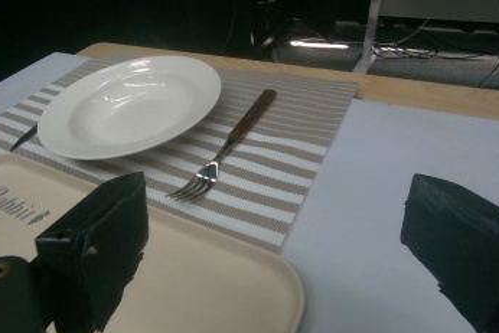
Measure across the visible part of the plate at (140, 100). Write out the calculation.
True span ~ 20.8 cm
Opposite edges: (39, 137), (218, 77)
Span in the image = sqrt((218 - 39)**2 + (137 - 77)**2) = 189 px
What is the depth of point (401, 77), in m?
1.526
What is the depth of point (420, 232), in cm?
8.6
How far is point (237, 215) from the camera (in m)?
0.272
